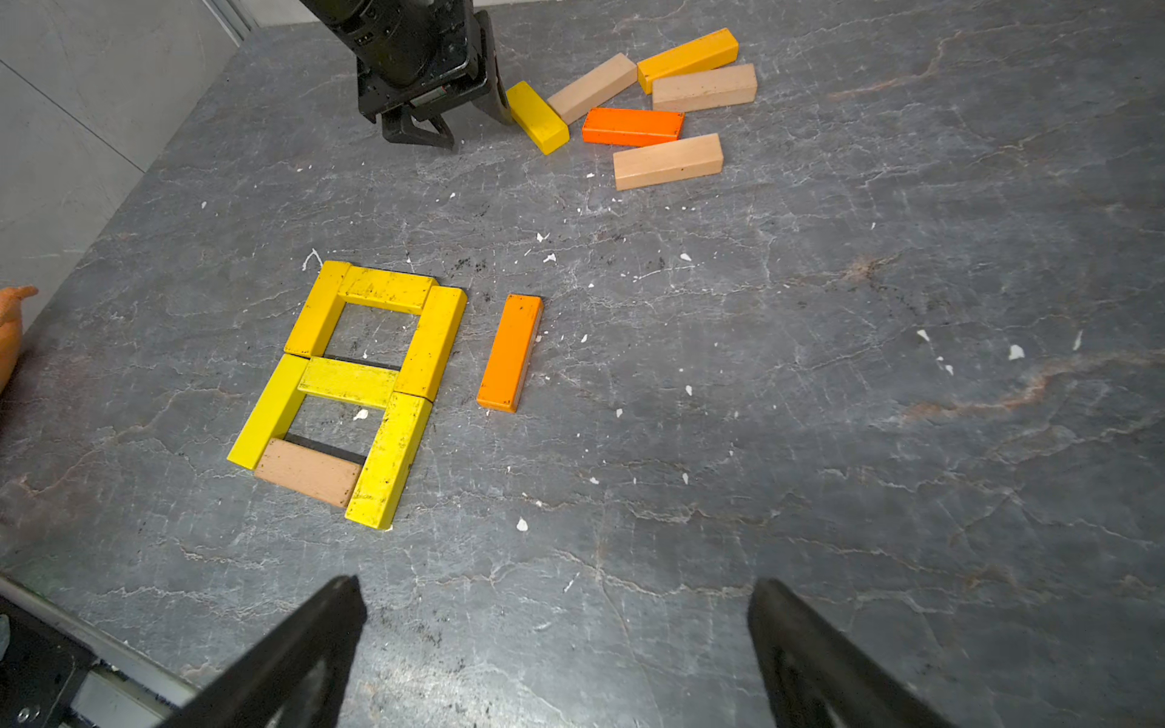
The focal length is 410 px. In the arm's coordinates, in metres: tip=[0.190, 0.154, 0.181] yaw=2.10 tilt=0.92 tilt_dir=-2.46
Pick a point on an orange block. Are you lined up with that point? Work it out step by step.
Orange block: pixel (499, 392)
Going straight down, the gripper lands at: (619, 582)
Gap right in the image ≈ -0.080 m
Gap up in the image ≈ 0.114 m
Image right, in the arm's axes = (cos(yaw), sin(yaw)) = (cos(2.10), sin(2.10)) = (-0.505, 0.863)
Image up, in the arm's axes = (-sin(yaw), cos(yaw)) = (-0.863, -0.505)
Move = gap right · image right + gap up · image up = -0.080 · (-0.505, 0.863) + 0.114 · (-0.863, -0.505) = (-0.058, -0.127) m
New position = tip + move = (0.190, 0.154) + (-0.058, -0.127) = (0.132, 0.027) m
Length of the move = √((-0.058)² + (-0.127)²) = 0.140 m
Lined up (within 0.02 m)? 0.140 ≥ 0.02, so no
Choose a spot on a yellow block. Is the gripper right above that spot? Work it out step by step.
Yellow block: pixel (374, 502)
Going straight down, the gripper lands at: (619, 582)
Gap right in the image ≈ -0.166 m
Gap up in the image ≈ 0.045 m
Image right, in the arm's axes = (cos(yaw), sin(yaw)) = (cos(2.10), sin(2.10)) = (-0.505, 0.863)
Image up, in the arm's axes = (-sin(yaw), cos(yaw)) = (-0.863, -0.505)
Move = gap right · image right + gap up · image up = -0.166 · (-0.505, 0.863) + 0.045 · (-0.863, -0.505) = (0.045, -0.166) m
New position = tip + move = (0.190, 0.154) + (0.045, -0.166) = (0.235, -0.012) m
Length of the move = √(0.045² + (-0.166)²) = 0.172 m
Lined up (within 0.02 m)? 0.172 ≥ 0.02, so no
